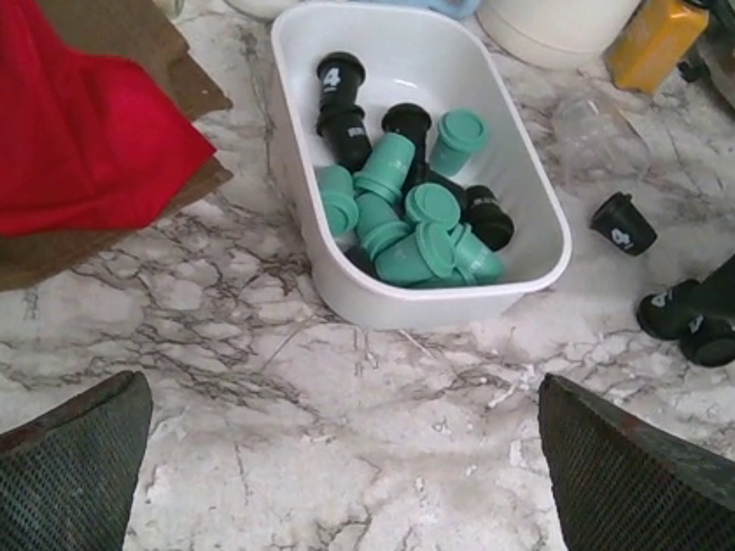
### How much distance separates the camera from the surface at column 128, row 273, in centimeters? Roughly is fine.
40

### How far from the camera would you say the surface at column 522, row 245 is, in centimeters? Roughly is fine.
47

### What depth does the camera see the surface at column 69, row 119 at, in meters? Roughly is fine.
0.40

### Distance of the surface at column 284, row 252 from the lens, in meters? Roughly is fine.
0.44

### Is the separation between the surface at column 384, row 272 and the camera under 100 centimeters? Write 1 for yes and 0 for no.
1

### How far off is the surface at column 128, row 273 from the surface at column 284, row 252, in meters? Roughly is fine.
0.10

